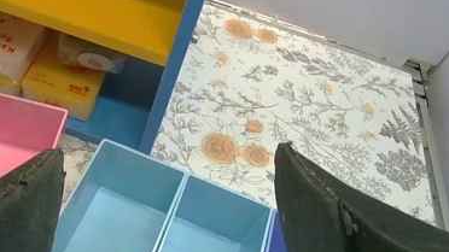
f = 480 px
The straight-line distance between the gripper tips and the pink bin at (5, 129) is 30.6cm.
